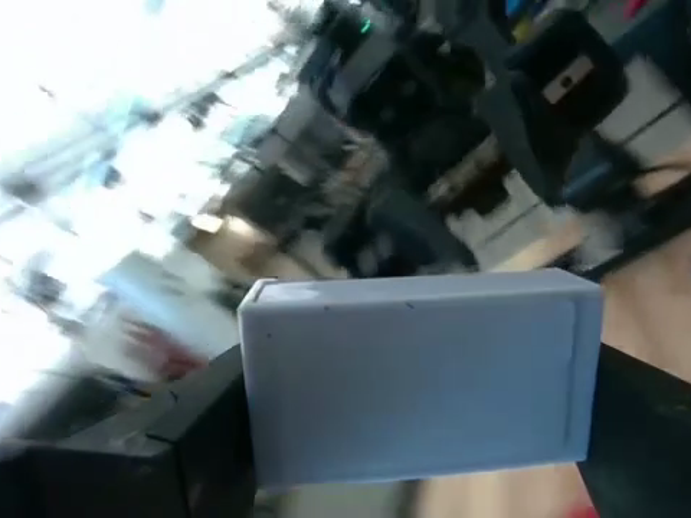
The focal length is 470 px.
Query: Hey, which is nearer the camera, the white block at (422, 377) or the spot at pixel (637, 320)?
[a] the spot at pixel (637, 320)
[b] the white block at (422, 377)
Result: [b] the white block at (422, 377)
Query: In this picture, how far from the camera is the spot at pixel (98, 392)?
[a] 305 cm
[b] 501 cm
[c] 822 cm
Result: [a] 305 cm
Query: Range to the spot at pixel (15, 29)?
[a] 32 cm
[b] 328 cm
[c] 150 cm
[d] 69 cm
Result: [b] 328 cm
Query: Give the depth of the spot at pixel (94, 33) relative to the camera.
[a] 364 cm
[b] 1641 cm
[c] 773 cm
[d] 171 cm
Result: [a] 364 cm
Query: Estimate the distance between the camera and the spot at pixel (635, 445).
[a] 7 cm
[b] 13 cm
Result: [a] 7 cm
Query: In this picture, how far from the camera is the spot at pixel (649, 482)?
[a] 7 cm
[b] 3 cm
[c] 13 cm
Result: [a] 7 cm
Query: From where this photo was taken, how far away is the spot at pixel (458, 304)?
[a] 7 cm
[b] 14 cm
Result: [a] 7 cm
